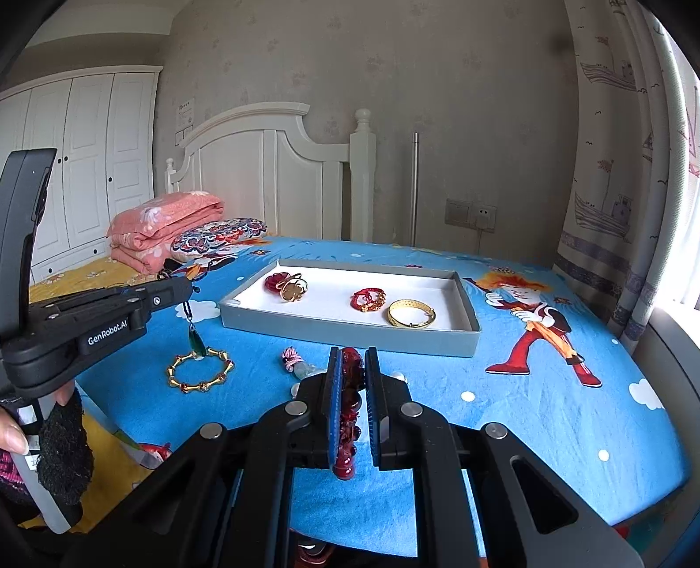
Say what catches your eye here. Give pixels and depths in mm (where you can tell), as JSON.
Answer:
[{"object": "gold bamboo bracelet", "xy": [199, 370]}, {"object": "dark red bead bracelet", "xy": [350, 408]}, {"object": "grey tray", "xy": [344, 327], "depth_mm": 268}]

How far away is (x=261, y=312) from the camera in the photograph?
28.3 cm

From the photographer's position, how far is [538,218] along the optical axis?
71.8cm

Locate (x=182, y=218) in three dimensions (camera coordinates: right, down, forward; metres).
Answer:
(-0.781, -0.311, 1.078)

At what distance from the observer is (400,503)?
124mm

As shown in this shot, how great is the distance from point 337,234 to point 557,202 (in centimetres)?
81.6

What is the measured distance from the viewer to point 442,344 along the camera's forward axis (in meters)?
0.255

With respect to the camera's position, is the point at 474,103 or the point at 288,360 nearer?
the point at 288,360

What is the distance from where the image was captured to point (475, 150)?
0.745 metres

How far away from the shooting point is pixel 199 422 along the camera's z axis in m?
0.175

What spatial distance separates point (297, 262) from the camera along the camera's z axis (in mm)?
440

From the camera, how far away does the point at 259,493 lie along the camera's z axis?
41 mm

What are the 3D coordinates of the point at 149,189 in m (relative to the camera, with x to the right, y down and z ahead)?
(-1.686, -0.804, 1.740)

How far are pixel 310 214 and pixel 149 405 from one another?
38.16 inches

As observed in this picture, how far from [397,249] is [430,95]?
612 mm

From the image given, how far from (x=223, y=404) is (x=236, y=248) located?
0.469 meters

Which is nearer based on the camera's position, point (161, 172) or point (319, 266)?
point (319, 266)

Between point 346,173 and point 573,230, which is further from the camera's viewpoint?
point 346,173
